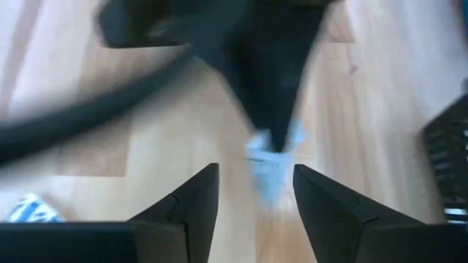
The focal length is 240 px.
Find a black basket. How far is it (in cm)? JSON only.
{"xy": [446, 131], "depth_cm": 14.9}
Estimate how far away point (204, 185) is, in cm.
8.1
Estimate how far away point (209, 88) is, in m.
0.177
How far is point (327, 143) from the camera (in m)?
0.167
